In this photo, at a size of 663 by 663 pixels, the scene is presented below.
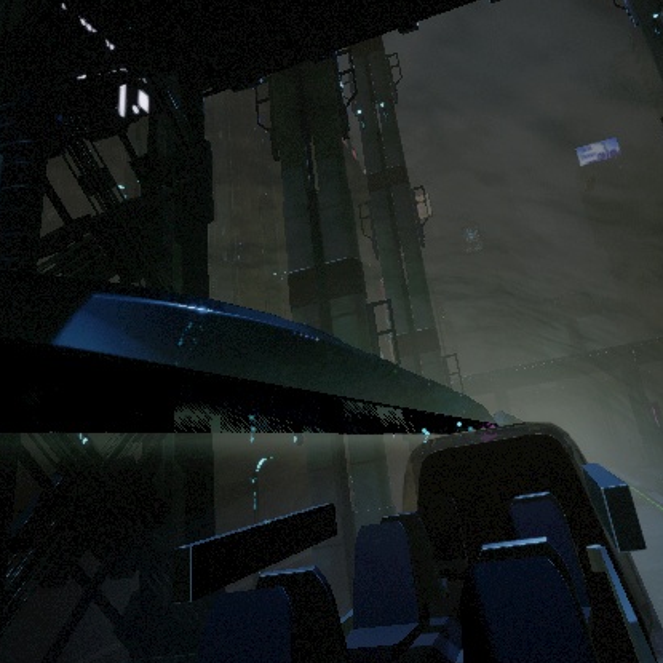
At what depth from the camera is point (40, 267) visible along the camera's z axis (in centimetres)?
613

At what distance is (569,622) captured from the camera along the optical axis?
1.99 meters

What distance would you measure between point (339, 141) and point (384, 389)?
14.9 metres

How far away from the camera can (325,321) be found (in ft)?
46.9

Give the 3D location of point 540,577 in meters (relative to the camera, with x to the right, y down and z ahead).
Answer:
(0.85, 0.97, 2.08)

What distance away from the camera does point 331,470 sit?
13.6 m

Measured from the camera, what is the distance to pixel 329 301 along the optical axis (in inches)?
571

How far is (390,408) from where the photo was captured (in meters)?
2.14

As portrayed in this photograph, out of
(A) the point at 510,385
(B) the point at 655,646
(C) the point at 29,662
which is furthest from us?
(A) the point at 510,385

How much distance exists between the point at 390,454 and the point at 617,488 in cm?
5620

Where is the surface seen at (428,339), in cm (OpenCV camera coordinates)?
(467, 30, 2384)

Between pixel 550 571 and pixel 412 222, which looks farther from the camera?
pixel 412 222

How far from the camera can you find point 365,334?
1403 cm

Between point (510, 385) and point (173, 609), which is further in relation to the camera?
point (510, 385)

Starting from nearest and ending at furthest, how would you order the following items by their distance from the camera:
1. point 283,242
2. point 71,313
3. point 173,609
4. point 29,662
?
point 71,313
point 173,609
point 29,662
point 283,242

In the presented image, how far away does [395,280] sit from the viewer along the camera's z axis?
82.4 ft

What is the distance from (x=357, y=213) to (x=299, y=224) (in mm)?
57956

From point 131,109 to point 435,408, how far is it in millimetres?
7793

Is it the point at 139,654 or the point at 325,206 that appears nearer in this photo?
the point at 139,654

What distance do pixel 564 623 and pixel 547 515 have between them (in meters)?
1.98

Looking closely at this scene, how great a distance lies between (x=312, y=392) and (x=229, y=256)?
5401 centimetres

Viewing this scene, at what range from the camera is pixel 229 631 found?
2560mm

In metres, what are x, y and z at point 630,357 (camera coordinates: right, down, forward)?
(31.14, 2.66, 50.26)
